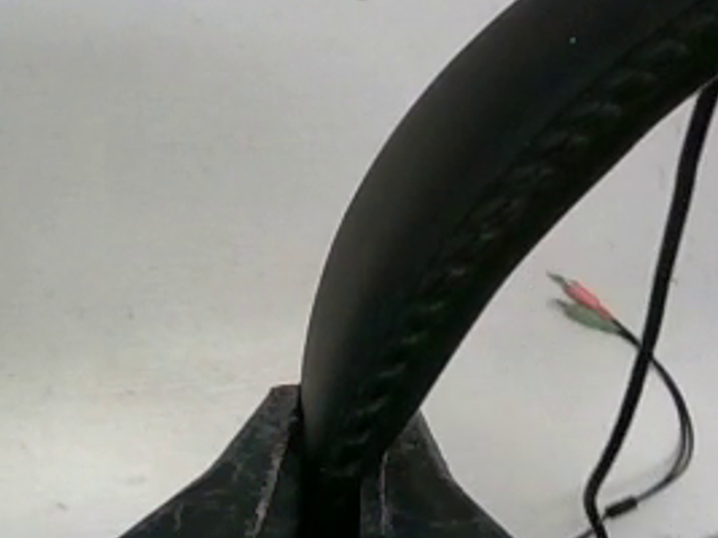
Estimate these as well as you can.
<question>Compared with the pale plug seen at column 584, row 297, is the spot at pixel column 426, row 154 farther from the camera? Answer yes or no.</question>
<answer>No.</answer>
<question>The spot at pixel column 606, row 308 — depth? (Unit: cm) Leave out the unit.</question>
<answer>64.9</answer>
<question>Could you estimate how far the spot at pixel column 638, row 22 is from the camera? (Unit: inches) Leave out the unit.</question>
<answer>3.6</answer>
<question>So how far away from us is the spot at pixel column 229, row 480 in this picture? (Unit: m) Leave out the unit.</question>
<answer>0.107</answer>
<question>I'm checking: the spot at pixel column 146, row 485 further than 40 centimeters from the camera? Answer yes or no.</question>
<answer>Yes.</answer>
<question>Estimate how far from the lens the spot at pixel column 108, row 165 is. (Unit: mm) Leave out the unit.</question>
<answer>558</answer>
